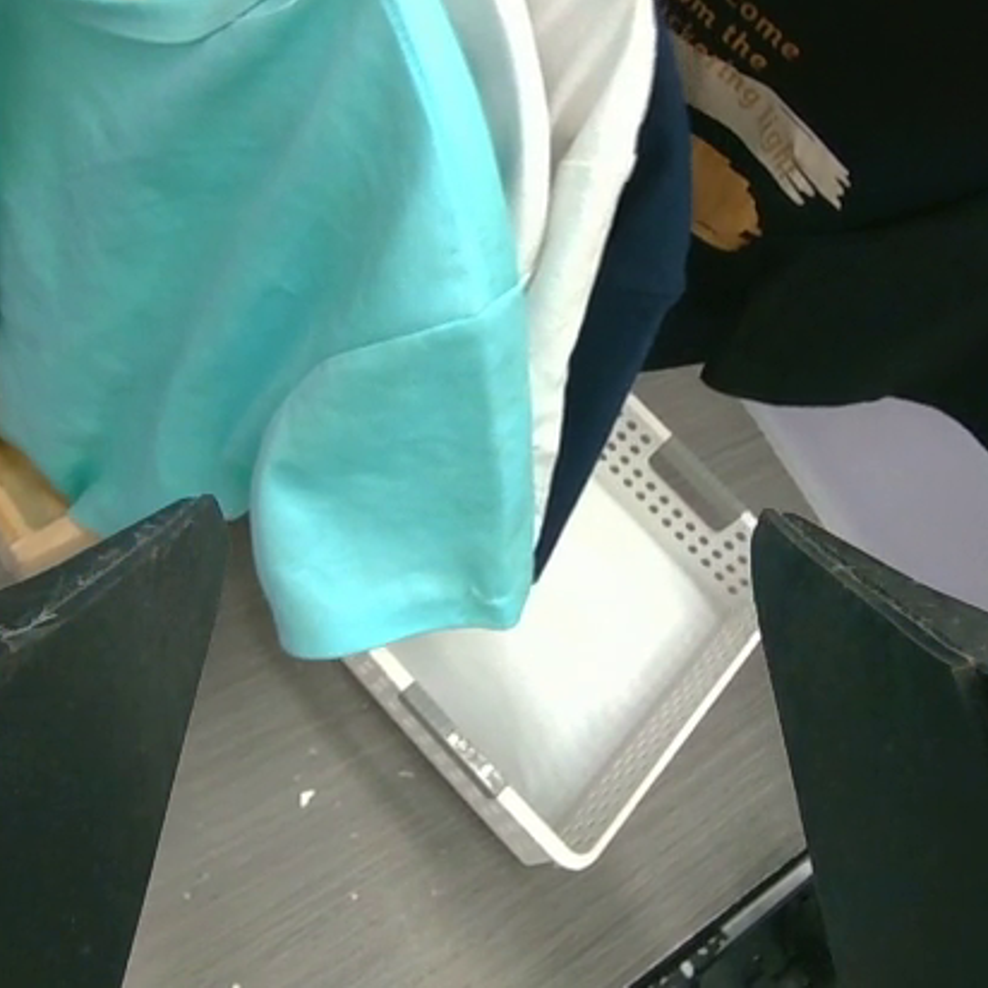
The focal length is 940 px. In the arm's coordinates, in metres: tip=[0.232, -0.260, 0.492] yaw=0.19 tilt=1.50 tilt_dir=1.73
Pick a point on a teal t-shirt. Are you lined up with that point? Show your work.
Teal t-shirt: at (252, 245)
Going straight down, the gripper lands at: (181, 908)
Offset right in the image ≈ -0.042 m, ignoring height (the point only appears right of the landing spot because of the viewpoint)
Offset up in the image ≈ 0.166 m
Image right, in the arm's axes = (cos(yaw), sin(yaw)) = (cos(0.19), sin(0.19)) = (0.982, 0.189)
Image up, in the arm's axes = (-sin(yaw), cos(yaw)) = (-0.189, 0.982)
Move = offset right * image right + offset up * image up = -0.042 * (0.982, 0.189) + 0.166 * (-0.189, 0.982) = (-0.073, 0.155) m
Target = tip + move = (0.232, -0.260) + (-0.073, 0.155) = (0.159, -0.105) m
Length of the move = sqrt((-0.073)^2 + 0.155^2) = 0.171 m
Lined up (within 0.02 m)? 0.171 >= 0.02, so no
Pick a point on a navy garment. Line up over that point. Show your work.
Navy garment: at (636, 286)
Going straight down, the gripper lands at: (181, 908)
Offset right in the image ≈ 0.100 m
Offset up in the image ≈ 0.178 m
Image right, in the arm's axes = (cos(yaw), sin(yaw)) = (cos(0.19), sin(0.19)) = (0.982, 0.189)
Image up, in the arm's axes = (-sin(yaw), cos(yaw)) = (-0.189, 0.982)
Move = offset right * image right + offset up * image up = 0.100 * (0.982, 0.189) + 0.178 * (-0.189, 0.982) = (0.065, 0.194) m
Target = tip + move = (0.232, -0.260) + (0.065, 0.194) = (0.297, -0.066) m
Length of the move = sqrt(0.065^2 + 0.194^2) = 0.205 m
Lined up before moving (within 0.02 m)? 0.205 >= 0.02, so no
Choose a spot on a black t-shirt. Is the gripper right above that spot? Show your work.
Black t-shirt: at (977, 113)
Going straight down, the gripper lands at: (181, 908)
Offset right in the image ≈ 0.220 m
Offset up in the image ≈ 0.246 m
Image right, in the arm's axes = (cos(yaw), sin(yaw)) = (cos(0.19), sin(0.19)) = (0.982, 0.189)
Image up, in the arm's axes = (-sin(yaw), cos(yaw)) = (-0.189, 0.982)
Move = offset right * image right + offset up * image up = 0.220 * (0.982, 0.189) + 0.246 * (-0.189, 0.982) = (0.170, 0.283) m
Target = tip + move = (0.232, -0.260) + (0.170, 0.283) = (0.402, 0.023) m
Length of the move = sqrt(0.170^2 + 0.283^2) = 0.330 m
Lined up (within 0.02 m)? 0.330 >= 0.02, so no
